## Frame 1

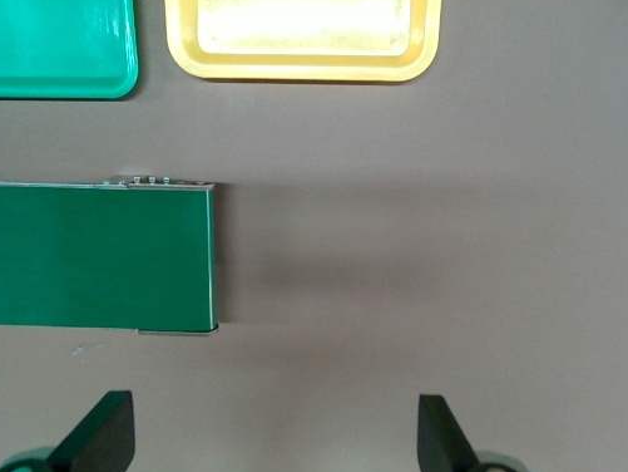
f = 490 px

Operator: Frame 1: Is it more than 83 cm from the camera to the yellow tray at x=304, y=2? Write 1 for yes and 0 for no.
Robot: 0
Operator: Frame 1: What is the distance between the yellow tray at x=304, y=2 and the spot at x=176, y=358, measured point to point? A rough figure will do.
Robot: It's about 43 cm.
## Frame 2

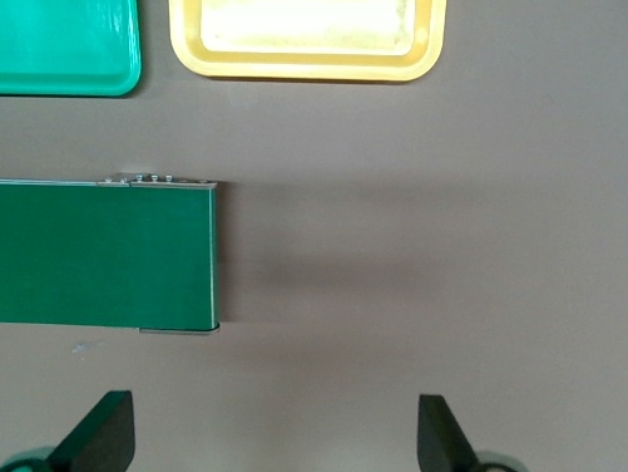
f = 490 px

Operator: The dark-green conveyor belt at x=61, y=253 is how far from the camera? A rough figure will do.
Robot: 48 cm from the camera.
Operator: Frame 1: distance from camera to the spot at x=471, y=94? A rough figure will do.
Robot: The spot at x=471, y=94 sits about 51 cm away.
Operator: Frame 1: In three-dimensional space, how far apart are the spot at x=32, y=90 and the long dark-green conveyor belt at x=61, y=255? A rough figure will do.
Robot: Close to 17 cm.
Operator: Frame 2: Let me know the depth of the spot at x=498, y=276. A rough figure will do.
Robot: I'd estimate 56 cm.
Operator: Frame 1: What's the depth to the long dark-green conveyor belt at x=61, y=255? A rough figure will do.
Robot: Roughly 49 cm.
